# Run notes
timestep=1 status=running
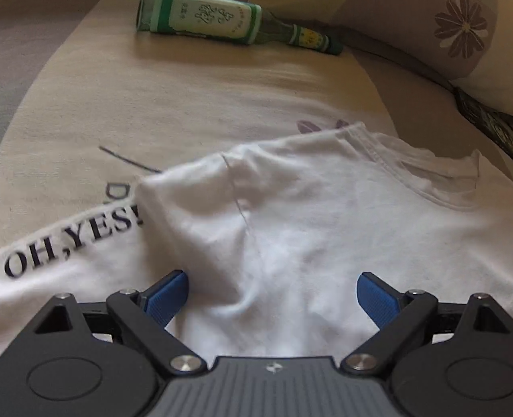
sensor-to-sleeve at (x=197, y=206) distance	17.0 cm.
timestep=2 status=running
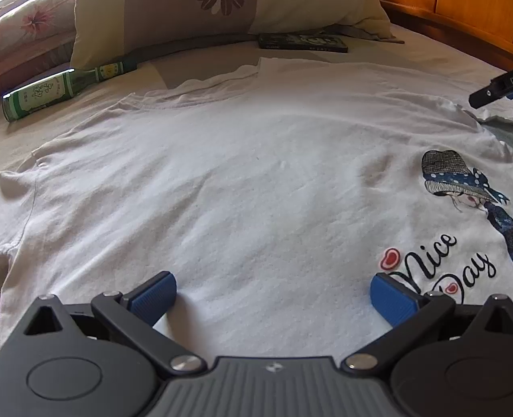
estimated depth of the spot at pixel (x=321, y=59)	41.7 cm.
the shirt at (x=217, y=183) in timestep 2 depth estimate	20.6 cm.
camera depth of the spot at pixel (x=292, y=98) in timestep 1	25.5 cm.
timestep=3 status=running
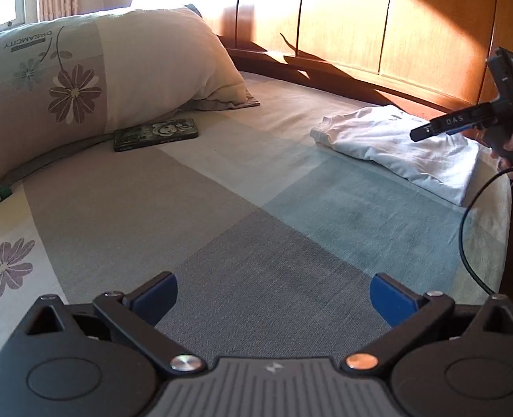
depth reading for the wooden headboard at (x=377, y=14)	58.0 cm.
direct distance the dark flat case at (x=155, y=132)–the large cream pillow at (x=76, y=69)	20.3 cm.
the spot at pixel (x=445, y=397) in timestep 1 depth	4.0 cm.
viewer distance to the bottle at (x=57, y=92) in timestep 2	36.8 cm.
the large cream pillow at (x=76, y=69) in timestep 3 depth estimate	43.0 cm.
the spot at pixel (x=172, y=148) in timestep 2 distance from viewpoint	24.2 cm.
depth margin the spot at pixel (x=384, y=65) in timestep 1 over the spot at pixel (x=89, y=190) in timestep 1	19.1 cm.
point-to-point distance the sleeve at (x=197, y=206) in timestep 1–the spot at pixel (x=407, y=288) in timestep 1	14.3 cm.
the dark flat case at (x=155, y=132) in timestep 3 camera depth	52.3 cm.
